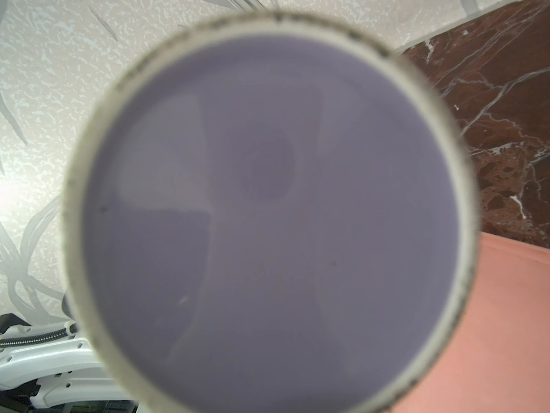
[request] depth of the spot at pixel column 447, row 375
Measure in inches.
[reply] 9.2 inches
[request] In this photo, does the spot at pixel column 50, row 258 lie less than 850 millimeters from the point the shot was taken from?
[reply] Yes
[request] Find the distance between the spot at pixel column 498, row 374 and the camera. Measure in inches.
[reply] 8.2 inches
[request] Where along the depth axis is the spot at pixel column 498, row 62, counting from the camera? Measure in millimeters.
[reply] 325 millimeters
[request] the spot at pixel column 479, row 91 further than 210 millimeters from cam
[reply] Yes
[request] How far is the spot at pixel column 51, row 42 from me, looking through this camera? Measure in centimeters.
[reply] 49.3 centimeters
